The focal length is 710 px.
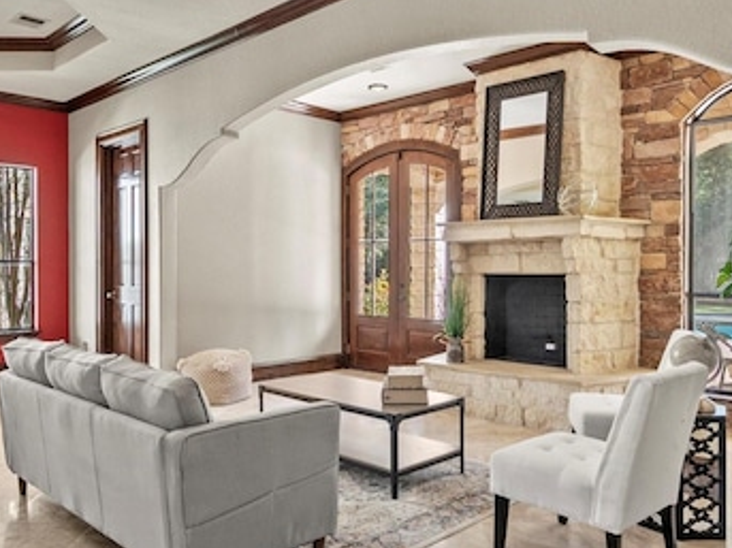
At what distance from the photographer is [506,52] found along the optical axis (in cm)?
567

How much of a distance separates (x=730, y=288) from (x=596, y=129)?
1.60 metres

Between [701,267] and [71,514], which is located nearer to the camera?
[71,514]

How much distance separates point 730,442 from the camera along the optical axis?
4943mm

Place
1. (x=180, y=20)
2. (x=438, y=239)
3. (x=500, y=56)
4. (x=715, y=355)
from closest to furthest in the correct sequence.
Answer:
(x=715, y=355) → (x=180, y=20) → (x=500, y=56) → (x=438, y=239)

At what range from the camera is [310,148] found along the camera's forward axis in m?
7.67

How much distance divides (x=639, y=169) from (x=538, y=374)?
5.96ft

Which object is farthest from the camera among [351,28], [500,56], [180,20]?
[500,56]

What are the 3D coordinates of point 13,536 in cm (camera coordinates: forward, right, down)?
(323, -159, 118)

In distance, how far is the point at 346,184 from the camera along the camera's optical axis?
7.92 m

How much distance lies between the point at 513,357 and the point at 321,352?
257 centimetres

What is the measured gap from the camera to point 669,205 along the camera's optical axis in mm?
5451

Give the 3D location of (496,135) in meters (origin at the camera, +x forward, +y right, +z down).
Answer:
(5.84, 1.08, -1.16)

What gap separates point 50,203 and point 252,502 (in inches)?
224

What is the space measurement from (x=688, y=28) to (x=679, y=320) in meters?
3.20

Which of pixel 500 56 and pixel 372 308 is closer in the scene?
pixel 500 56

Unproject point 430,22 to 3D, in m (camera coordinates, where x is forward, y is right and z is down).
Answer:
(3.66, 0.33, -1.32)

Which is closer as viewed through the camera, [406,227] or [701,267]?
[701,267]

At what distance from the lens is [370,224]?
7744 millimetres

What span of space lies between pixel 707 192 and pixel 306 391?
3.36 meters

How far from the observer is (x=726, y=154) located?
5254 millimetres

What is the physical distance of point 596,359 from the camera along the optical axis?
5.35 metres

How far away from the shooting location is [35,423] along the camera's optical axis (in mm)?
3314
